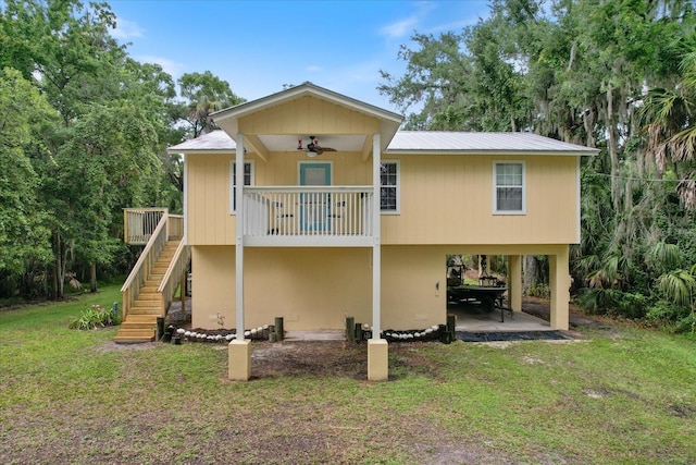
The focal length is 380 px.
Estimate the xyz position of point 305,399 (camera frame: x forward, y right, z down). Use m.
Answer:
(5.93, -0.67, 2.59)

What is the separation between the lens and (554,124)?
14914 mm

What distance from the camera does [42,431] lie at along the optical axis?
4891mm

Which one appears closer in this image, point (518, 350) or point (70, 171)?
point (518, 350)

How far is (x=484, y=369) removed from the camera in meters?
7.23

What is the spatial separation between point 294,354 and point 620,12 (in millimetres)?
12594

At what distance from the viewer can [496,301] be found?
44.2 ft

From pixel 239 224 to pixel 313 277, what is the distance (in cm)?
364

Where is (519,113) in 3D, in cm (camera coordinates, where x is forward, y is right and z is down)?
(1619, 727, -503)

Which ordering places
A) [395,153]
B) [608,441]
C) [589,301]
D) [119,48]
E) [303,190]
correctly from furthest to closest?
[119,48] > [589,301] > [395,153] > [303,190] > [608,441]

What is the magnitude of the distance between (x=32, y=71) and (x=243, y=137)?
14163 millimetres

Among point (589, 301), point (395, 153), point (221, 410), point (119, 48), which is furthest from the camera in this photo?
point (119, 48)

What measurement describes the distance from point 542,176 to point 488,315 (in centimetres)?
481

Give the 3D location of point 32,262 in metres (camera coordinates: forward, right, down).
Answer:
(15.70, -13.00, 1.25)

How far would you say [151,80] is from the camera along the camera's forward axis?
24516mm

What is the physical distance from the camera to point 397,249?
33.3 feet

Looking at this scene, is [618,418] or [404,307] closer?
[618,418]

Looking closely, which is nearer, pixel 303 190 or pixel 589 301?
pixel 303 190

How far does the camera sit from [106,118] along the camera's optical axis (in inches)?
538

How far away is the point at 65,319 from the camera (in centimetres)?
1194

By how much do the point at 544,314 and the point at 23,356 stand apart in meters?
14.0

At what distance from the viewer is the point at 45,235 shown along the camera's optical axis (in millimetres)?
12383

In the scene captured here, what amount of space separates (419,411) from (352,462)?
161cm
